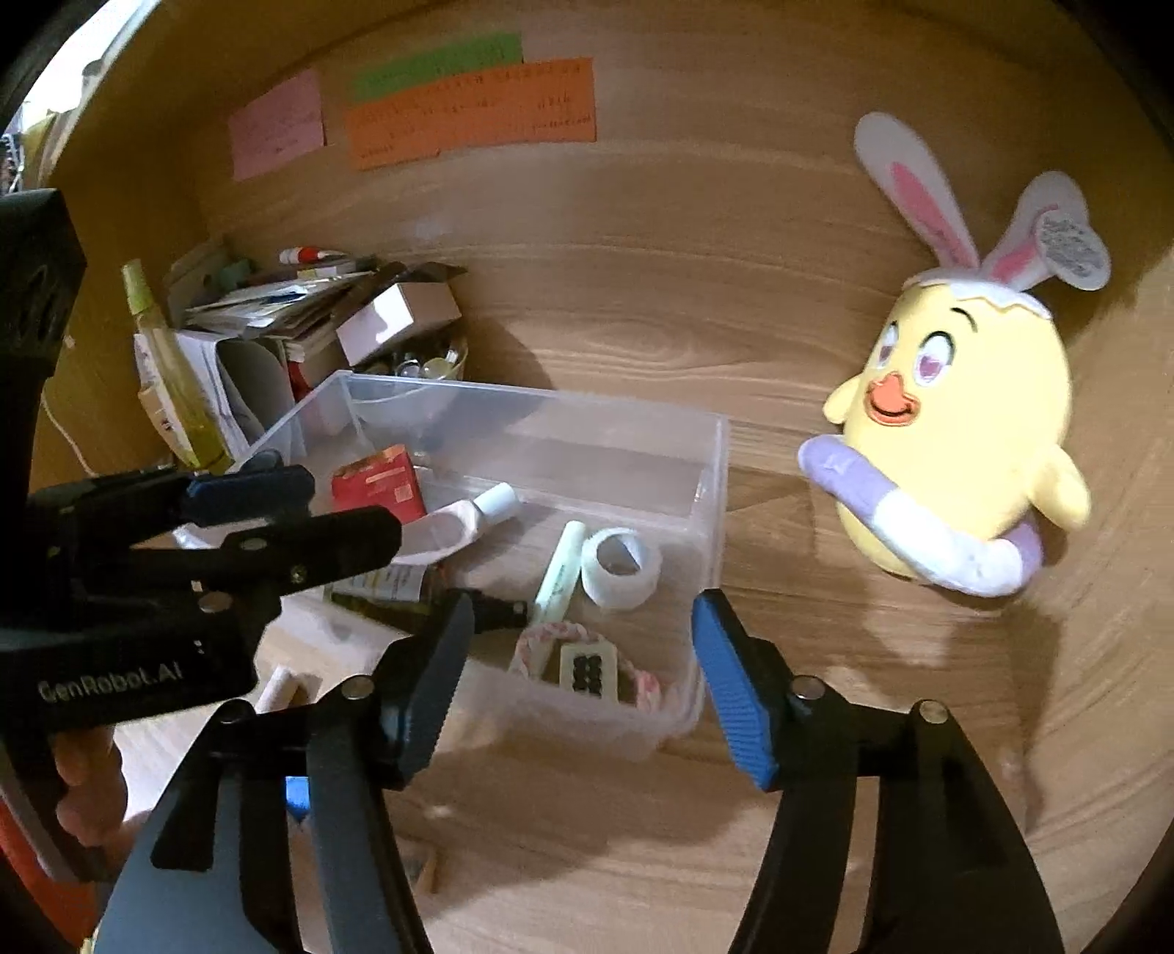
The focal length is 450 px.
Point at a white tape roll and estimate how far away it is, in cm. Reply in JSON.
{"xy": [613, 591], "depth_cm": 21.4}
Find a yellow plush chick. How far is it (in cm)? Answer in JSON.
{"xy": [960, 402], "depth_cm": 14.9}
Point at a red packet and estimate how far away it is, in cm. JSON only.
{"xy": [381, 478], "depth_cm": 26.5}
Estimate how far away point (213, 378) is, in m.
0.250
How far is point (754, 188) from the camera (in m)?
0.228
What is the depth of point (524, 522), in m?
0.276
